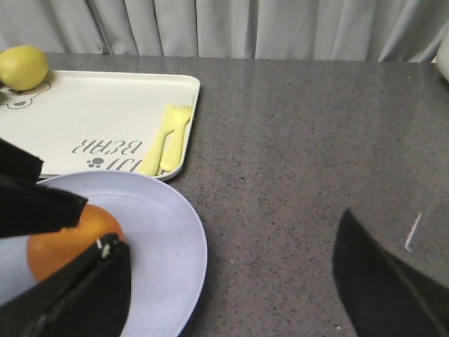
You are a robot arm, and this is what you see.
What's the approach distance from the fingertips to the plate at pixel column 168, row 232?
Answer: around 188 millimetres
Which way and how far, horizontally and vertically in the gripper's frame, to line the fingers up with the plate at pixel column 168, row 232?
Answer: left 56 millimetres and down 110 millimetres
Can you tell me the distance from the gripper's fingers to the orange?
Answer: around 186 millimetres
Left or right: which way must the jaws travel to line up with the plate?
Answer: left
